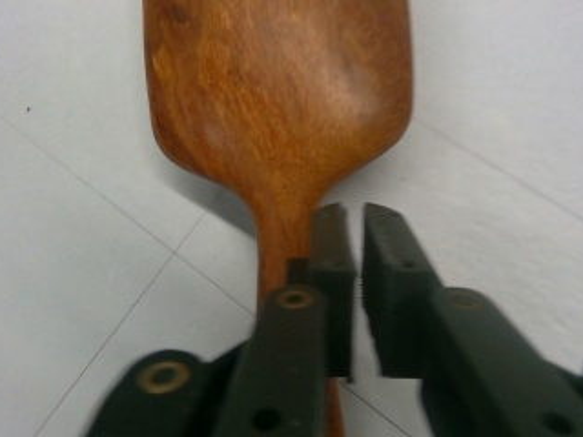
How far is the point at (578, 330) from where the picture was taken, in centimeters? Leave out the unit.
12.4
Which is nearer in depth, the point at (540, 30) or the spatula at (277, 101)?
spatula at (277, 101)
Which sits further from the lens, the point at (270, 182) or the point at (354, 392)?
point at (354, 392)
